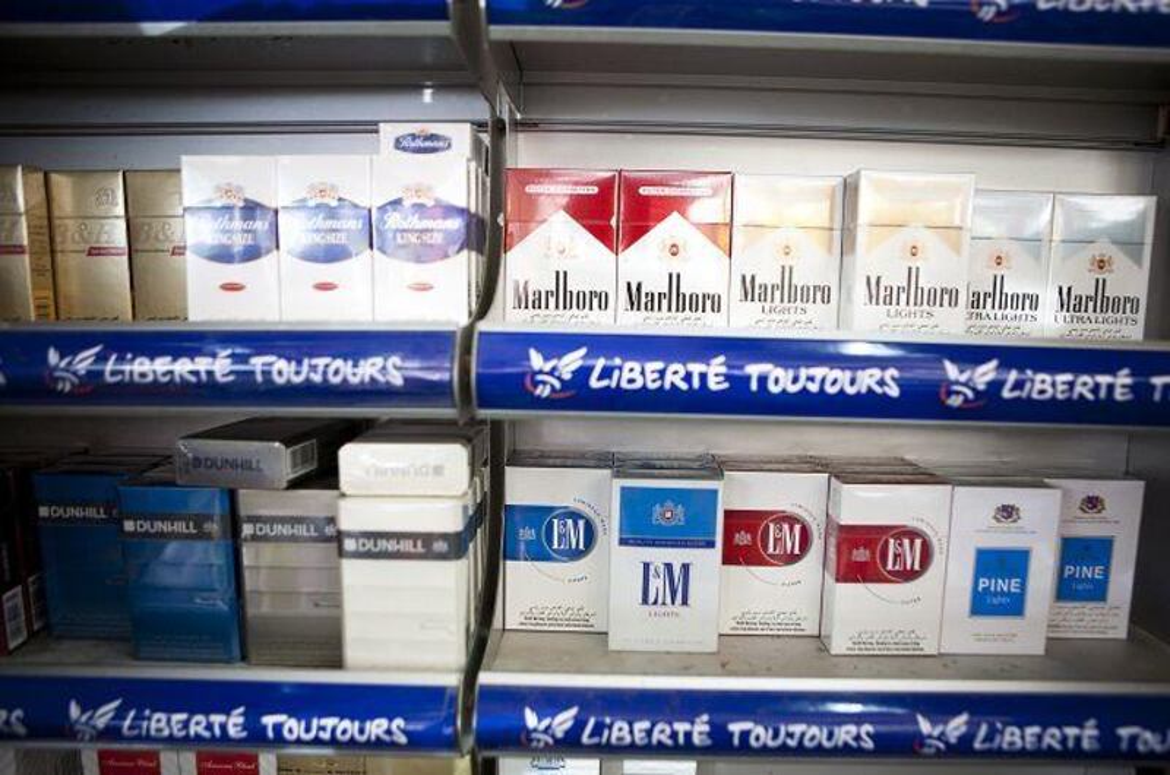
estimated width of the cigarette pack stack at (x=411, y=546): 6 centimetres
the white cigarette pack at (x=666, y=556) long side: 9 centimetres
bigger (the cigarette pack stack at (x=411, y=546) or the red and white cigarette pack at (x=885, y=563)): the cigarette pack stack
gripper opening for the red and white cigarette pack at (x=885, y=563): 6 centimetres
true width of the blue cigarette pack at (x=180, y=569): 5 centimetres
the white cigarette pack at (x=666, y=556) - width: 5 centimetres
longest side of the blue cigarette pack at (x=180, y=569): 9 centimetres
